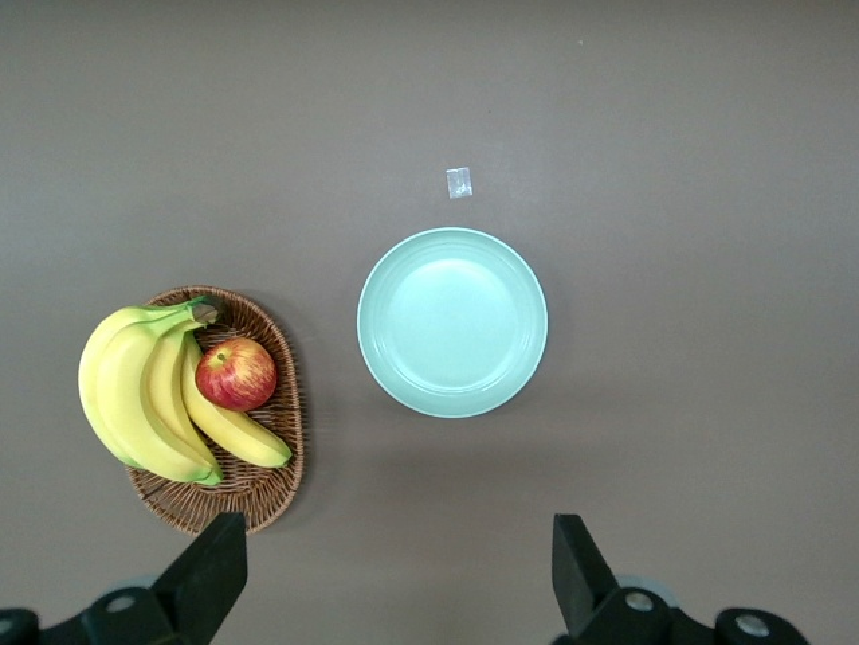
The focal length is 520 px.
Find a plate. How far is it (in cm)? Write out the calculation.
Location: (451, 305)
Endpoints: (452, 227), (452, 417)
Span in pixels = 417 − 227 = 190 px
Actual span ≈ 19.7 cm
Distance from the camera = focal length × actual span / span in pixels = 520 × 19.7 / 190 = 53.9 cm
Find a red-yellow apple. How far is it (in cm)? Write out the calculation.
Location: (236, 372)
Endpoints: (211, 349), (264, 402)
Span in pixels = √((264 − 211)² + (402 − 349)²) = 75 px
Actual span ≈ 7.6 cm
Distance from the camera = focal length × actual span / span in pixels = 520 × 7.6 / 75 = 52.7 cm
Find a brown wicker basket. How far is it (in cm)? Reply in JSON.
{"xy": [258, 491], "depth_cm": 58.6}
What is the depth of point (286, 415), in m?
0.567
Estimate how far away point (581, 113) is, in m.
0.531
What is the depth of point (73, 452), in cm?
60.8
